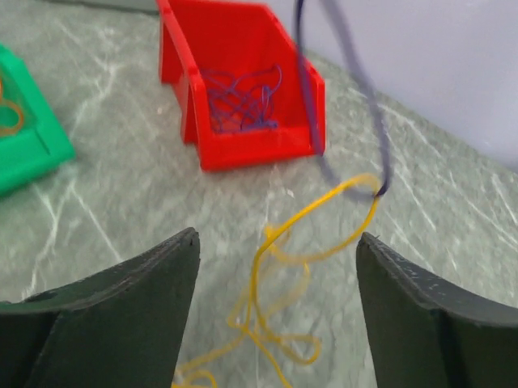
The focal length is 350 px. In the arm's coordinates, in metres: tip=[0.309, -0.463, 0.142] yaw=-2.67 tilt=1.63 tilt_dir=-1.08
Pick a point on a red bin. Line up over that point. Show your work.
Red bin: pixel (225, 36)
Going straight down, the gripper lands at: (231, 338)
Error right in the image ≈ -0.057 m
Error up in the image ≈ 0.298 m
Image right, in the arm's axes = (cos(yaw), sin(yaw)) = (cos(-2.67), sin(-2.67)) = (-0.891, -0.454)
Image up, in the arm's axes = (-sin(yaw), cos(yaw)) = (0.454, -0.891)
Move = error right × image right + error up × image up = -0.057 × (-0.891, -0.454) + 0.298 × (0.454, -0.891) = (0.186, -0.240) m
Goal = tip + move = (0.309, -0.463) + (0.186, -0.240) = (0.495, -0.703) m
Distance to move = √(0.186² + (-0.240)²) = 0.304 m
Already lined up (within 0.02 m)? 0.304 ≥ 0.02, so no
